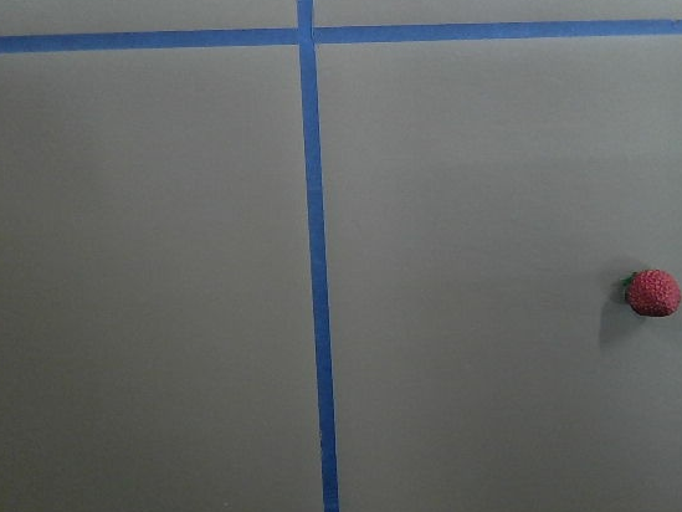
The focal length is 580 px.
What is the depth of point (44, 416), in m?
0.35
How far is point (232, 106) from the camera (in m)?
0.35
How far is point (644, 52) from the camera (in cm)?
36.8
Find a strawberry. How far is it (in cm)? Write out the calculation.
Position in the image: (652, 295)
Edges: (652, 270), (652, 316)
Apparent size = 316 − 270 = 46 px
Physical size ≈ 2.9 cm
Depth = focal length × physical size / apparent size = 580 × 2.9 / 46 = 36.6 cm
